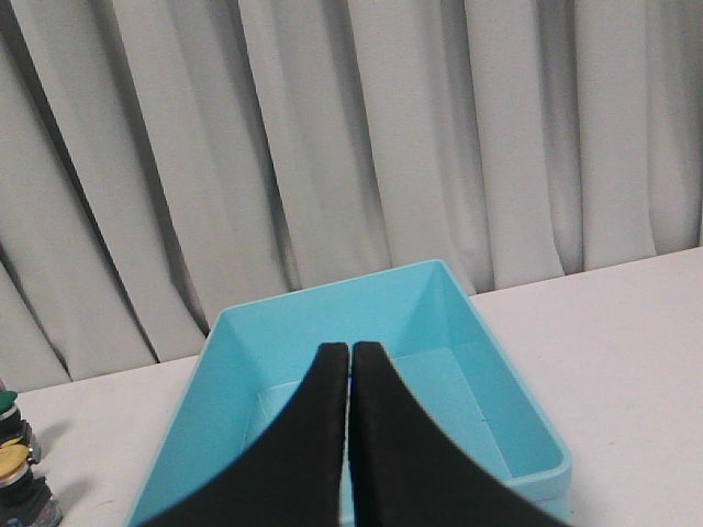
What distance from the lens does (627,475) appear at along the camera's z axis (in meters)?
0.39

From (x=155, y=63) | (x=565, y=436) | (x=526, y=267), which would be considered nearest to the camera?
(x=565, y=436)

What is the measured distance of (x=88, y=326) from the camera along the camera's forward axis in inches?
26.76

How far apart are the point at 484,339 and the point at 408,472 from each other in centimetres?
34.7

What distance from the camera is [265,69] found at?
0.56 metres

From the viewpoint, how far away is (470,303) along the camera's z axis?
43.8cm

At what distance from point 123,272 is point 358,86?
1.152 feet

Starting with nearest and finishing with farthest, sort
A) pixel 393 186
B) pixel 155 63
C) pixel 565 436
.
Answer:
1. pixel 565 436
2. pixel 155 63
3. pixel 393 186

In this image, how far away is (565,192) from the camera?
0.65 m

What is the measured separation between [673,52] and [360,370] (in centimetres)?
64.7

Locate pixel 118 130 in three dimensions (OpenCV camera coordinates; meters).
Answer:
(-0.252, -0.132, 0.597)

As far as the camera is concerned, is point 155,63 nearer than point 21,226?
Yes

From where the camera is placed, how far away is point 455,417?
1.538 ft

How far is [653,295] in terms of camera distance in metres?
0.60

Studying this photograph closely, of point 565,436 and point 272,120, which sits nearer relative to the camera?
point 565,436

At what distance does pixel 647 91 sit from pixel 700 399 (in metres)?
0.33

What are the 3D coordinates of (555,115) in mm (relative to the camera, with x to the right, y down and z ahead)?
(235, -153, 617)

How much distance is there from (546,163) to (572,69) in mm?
103

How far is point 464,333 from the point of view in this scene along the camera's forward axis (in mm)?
479

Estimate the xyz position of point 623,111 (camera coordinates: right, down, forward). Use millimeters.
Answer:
(298, -151, 590)

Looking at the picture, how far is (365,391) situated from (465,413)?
1.342 feet

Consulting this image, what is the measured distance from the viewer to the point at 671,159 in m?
0.63

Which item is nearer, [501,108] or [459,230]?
[501,108]
